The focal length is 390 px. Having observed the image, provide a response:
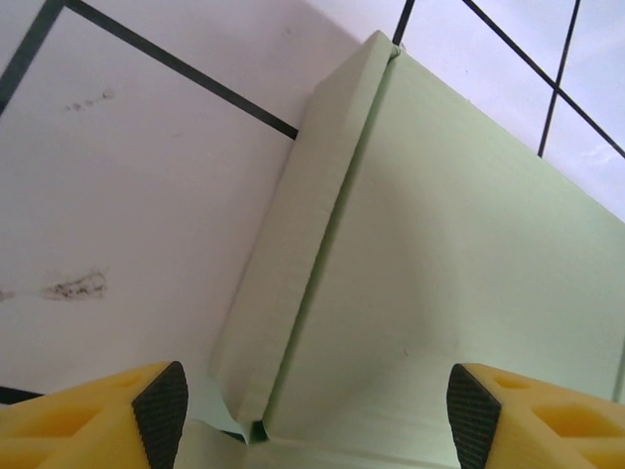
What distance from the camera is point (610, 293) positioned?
0.494ft

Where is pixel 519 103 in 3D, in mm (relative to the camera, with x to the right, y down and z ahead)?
(102, -65, 193)

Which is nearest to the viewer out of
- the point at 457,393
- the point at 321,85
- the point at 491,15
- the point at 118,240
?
the point at 457,393

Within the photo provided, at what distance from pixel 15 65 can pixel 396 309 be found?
11.7 centimetres

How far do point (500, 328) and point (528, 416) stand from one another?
6.2 centimetres

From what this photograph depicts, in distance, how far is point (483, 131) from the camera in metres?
0.119

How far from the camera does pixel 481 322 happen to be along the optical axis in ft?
0.394

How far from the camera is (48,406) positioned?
7.0 cm

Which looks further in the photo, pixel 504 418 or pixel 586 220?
pixel 586 220

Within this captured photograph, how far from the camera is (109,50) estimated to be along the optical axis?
10.9 cm

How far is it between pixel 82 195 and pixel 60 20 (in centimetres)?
4.7

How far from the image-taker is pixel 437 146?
0.110 metres

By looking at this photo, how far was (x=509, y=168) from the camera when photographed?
0.123 meters

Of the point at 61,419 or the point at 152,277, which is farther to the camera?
the point at 152,277

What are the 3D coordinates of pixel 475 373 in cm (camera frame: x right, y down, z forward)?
(3.5, 2.9, 8.3)

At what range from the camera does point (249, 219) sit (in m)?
0.127

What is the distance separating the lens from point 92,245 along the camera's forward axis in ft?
0.348

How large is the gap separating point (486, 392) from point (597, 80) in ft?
0.769

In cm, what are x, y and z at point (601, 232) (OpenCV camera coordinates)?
(10.9, -0.1, 14.6)

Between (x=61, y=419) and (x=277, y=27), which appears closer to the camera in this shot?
(x=61, y=419)

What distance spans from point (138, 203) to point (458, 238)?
0.306 ft

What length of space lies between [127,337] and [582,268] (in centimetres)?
15.5

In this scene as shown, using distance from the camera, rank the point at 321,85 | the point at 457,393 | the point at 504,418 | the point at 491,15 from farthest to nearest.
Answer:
the point at 491,15 → the point at 321,85 → the point at 457,393 → the point at 504,418
